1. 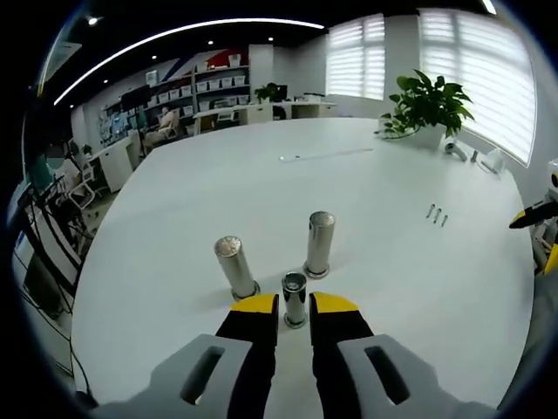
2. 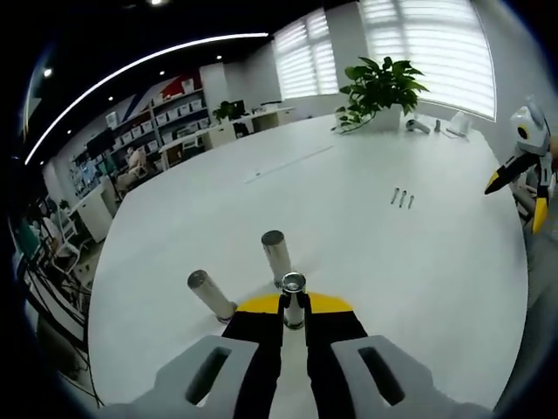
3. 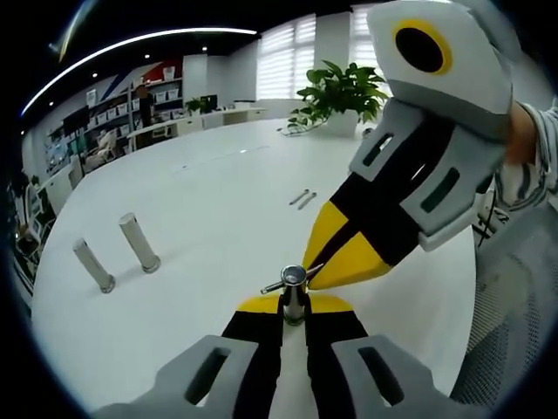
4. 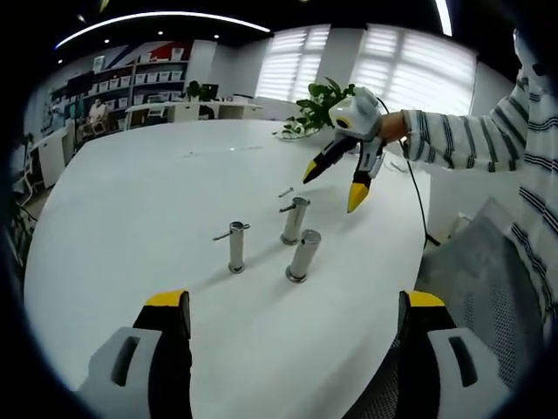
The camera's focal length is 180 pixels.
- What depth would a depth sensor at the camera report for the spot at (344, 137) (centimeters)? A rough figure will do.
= 31
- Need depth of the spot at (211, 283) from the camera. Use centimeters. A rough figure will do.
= 17
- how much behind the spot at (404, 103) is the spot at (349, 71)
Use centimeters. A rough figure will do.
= 33
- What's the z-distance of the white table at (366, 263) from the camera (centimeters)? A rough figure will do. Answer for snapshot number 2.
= 19
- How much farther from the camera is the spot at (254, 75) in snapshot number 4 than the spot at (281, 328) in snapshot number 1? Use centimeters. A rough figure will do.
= 330
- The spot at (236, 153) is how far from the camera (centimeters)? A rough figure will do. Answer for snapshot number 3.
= 48
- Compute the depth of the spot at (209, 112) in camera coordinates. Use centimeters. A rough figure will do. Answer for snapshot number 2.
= 412
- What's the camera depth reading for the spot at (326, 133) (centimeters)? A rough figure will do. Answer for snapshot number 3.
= 75
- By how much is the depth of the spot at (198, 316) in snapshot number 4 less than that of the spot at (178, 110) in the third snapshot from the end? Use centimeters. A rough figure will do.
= 345
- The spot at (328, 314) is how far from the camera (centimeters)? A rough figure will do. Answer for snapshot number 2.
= 8
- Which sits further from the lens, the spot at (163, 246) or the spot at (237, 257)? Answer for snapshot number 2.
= spot at (163, 246)
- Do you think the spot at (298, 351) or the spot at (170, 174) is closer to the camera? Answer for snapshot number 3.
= spot at (298, 351)
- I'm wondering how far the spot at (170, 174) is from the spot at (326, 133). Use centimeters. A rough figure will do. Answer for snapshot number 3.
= 64
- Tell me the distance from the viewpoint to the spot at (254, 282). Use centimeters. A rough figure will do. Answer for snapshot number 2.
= 19
